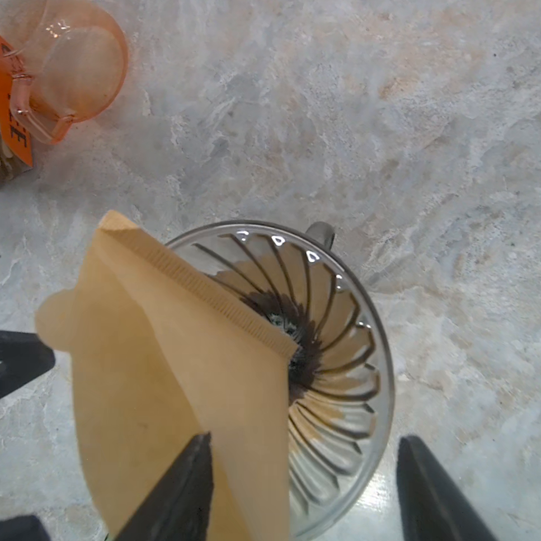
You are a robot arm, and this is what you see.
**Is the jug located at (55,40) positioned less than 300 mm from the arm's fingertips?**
No

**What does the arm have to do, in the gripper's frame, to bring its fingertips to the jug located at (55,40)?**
Left: 233 mm, up: 87 mm, forward: 343 mm

